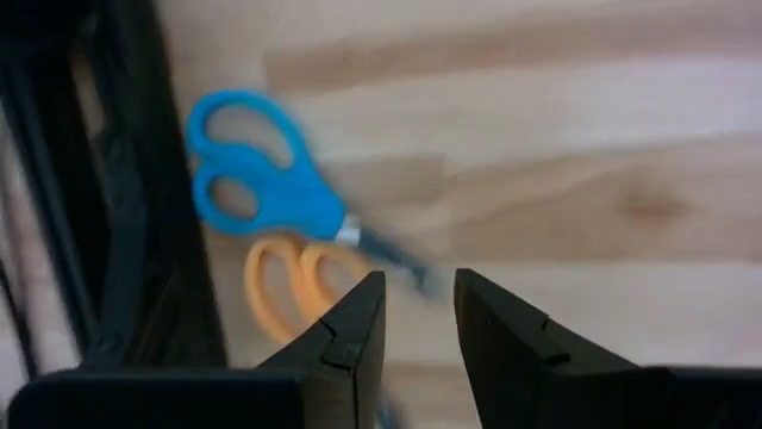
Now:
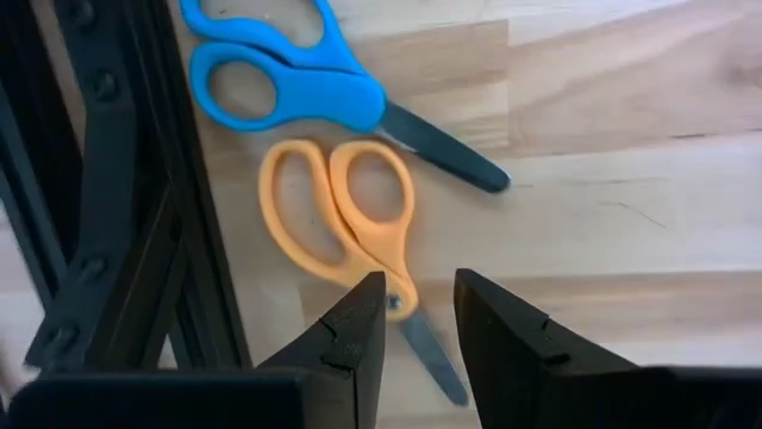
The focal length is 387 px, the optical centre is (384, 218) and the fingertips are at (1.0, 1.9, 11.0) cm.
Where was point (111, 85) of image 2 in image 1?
[131, 201]
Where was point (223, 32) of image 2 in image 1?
[219, 153]
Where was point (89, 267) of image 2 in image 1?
[105, 345]
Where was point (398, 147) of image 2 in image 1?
[355, 251]
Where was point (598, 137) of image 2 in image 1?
[521, 252]
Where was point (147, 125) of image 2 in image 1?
[155, 231]
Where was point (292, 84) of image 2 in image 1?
[272, 196]
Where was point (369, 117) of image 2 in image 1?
[332, 226]
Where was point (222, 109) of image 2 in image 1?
[217, 212]
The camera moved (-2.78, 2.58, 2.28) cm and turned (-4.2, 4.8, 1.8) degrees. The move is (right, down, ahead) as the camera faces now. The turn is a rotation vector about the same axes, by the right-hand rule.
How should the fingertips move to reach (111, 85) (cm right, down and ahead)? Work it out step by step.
Same point in image 1: (131, 201)
Lens distortion: small
Corrected for the turn = (131, 201) rotated by (4.2, -4.8, -1.8) degrees = (79, 180)
Disparity in y = 180 - 85 = 95 px
Pixels from centre = 180 - 218 = -38 px
Depth = (focal length * move down - pixels from centre * move ahead) / disparity = (387 * 2.58 - (-38) * 2.28) / 95 = (998.46 - (-86.64)) / 95 = 1085.1 / 95 = 11.4 cm
Right of the camera ≈ -8.2 cm
Down from the camera ≈ -4.0 cm
Offset = (right, down, depth) - fingertips = (-8.2, -4.0, 11.4) - (1.0, 1.9, 11.0) = (-9.2, -5.9, 0.4) cm
Between the fingers? no
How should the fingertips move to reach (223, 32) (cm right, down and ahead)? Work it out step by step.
Same point in image 1: (219, 153)
Lens distortion: small
Corrected for the turn = (219, 153) rotated by (4.2, -4.8, -1.8) degrees = (174, 126)
Disparity in y = 126 - 32 = 94 px
Pixels from centre = 126 - 218 = -92 px
Depth = (focal length * move down - pixels from centre * move ahead) / disparity = (387 * 2.58 - (-92) * 2.28) / 94 = (998.46 - (-209.76)) / 94 = 1208.22 / 94 = 12.9 cm
Right of the camera = (x - centre x) * depth / focal length = (223 - 384) * 12.9 / 387 = -5.4 cm
Down from the camera = (y - centre y) * depth / focal length = (32 - 218) * 12.9 / 387 = -6.2 cm
Offset = (right, down, depth) - fingertips = (-5.4, -6.2, 12.9) - (1.0, 1.9, 11.0) = (-6.4, -8.1, 1.9) cm
Between the fingers? no
